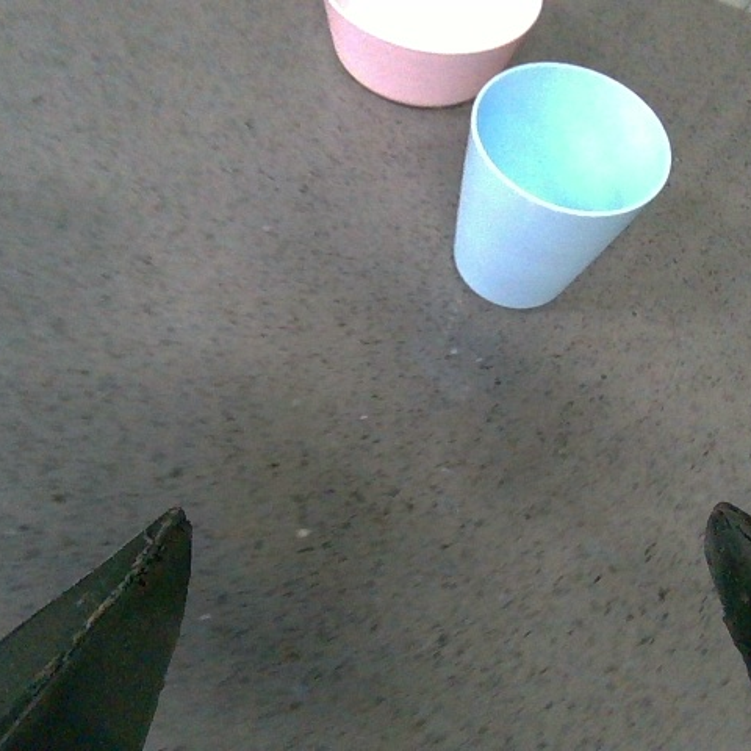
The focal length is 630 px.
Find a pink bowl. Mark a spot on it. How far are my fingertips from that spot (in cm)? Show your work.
Where the fingertips would meet: pixel (443, 522), depth ≈ 10.0 cm
Pink bowl: pixel (420, 53), depth ≈ 30.3 cm
Ahead = object depth − fingertip depth = 30.3 − 10.0 = 20.3 cm
Right of the fingertips ≈ 0.5 cm
Down from the fingertips ≈ -18.3 cm
Total distance = √(ahead² + right² + down²) = √(20.3² + 0.5² + (-18.3)²) = 27.3 cm
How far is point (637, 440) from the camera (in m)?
0.278
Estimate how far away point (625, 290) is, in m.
0.315
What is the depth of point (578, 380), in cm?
28.8
